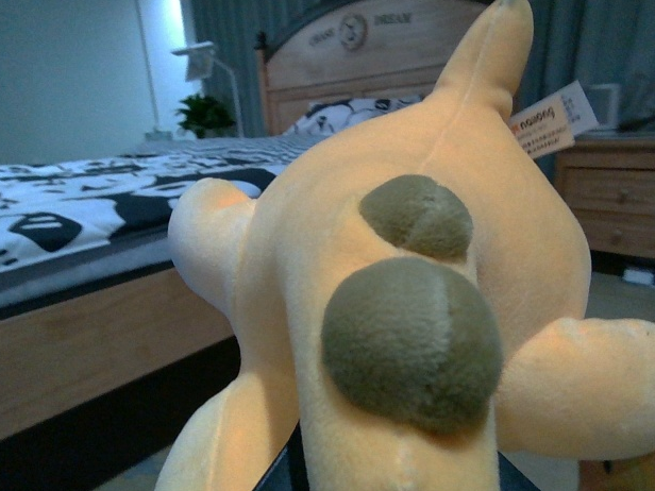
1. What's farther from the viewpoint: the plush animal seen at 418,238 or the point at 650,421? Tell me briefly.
The point at 650,421 is further.
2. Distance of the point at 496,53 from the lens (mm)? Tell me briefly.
About 158 mm.
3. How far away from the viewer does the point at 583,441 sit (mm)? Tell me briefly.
107 mm, roughly.
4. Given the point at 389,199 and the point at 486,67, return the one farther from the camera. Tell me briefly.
The more distant is the point at 486,67.
